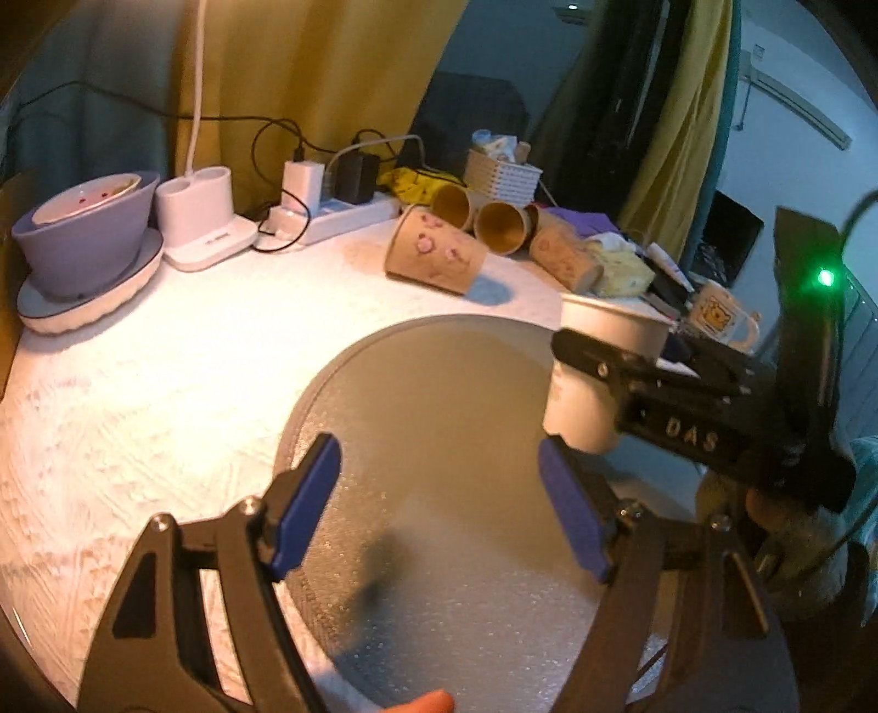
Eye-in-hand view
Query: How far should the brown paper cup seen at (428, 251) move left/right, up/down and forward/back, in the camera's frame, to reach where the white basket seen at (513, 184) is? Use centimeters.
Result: 13.1 to the right / 18.1 up / 19.3 forward
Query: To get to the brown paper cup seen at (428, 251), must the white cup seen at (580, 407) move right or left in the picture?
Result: left
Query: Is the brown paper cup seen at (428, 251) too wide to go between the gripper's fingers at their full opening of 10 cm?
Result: no
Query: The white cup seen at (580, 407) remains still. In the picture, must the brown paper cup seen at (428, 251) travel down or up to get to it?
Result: down
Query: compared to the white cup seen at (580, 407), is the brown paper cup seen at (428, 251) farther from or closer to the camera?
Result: farther
